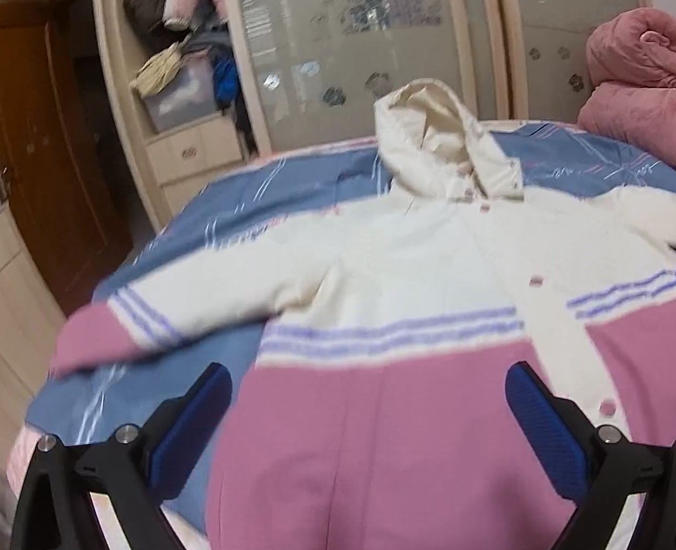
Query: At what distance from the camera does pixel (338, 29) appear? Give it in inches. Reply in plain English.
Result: The camera is separated from pixel (338, 29) by 36.0 inches.
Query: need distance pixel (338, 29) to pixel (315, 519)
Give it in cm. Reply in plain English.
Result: The distance of pixel (338, 29) from pixel (315, 519) is about 124.3 centimeters.
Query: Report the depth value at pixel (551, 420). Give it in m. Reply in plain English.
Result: Relative to the camera, pixel (551, 420) sits at a depth of 0.073 meters.
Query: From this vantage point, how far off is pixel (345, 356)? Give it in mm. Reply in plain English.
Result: The distance from the camera to pixel (345, 356) is 272 millimeters.
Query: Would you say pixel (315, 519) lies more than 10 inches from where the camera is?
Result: No
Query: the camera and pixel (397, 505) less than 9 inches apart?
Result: Yes
